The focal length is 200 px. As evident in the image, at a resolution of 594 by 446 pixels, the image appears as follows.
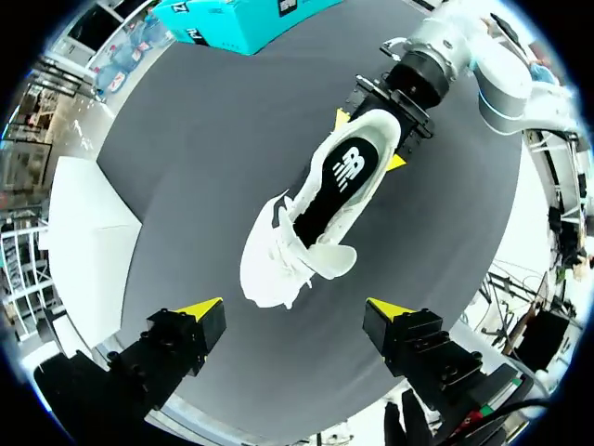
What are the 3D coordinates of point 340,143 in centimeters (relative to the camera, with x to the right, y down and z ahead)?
(5.9, -11.0, 23.6)

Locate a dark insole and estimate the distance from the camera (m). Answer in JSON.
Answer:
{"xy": [345, 177], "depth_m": 0.244}

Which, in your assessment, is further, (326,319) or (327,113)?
(326,319)

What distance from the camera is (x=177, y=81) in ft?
0.90

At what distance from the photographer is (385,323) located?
0.08 meters

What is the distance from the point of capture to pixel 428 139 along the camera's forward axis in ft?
0.87

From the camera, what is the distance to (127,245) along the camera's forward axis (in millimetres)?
286

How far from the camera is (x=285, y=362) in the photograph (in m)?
0.32

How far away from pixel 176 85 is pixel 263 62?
0.19 meters

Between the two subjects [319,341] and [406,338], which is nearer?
[406,338]

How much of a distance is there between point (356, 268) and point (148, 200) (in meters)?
0.40

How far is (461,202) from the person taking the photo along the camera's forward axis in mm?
270

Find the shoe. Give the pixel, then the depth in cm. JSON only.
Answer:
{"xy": [312, 218], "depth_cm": 26.6}

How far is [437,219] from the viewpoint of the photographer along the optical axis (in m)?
0.28

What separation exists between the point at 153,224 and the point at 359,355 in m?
0.47

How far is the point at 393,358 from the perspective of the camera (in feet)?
0.22

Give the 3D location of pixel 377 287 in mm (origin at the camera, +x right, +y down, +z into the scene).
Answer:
(134, 98, 292)

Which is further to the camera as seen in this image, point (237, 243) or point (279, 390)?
point (279, 390)

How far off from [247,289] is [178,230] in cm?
16.9
